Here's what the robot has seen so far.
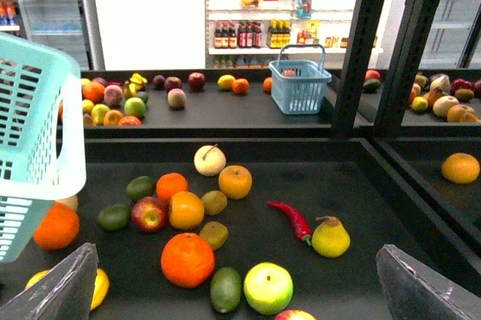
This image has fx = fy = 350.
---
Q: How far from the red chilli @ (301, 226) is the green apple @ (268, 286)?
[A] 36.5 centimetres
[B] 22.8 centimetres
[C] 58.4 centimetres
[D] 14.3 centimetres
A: B
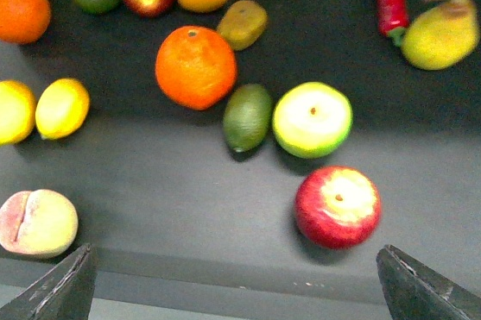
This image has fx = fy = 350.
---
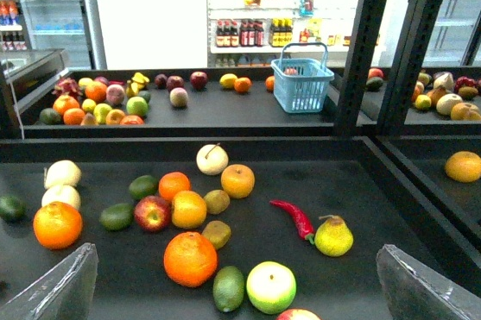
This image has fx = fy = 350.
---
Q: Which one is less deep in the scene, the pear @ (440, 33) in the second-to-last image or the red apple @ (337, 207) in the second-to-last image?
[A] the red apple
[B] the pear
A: A
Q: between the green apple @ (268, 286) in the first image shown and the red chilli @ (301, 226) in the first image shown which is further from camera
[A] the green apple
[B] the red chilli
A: B
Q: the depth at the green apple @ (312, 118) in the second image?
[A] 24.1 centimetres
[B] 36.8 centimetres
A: B
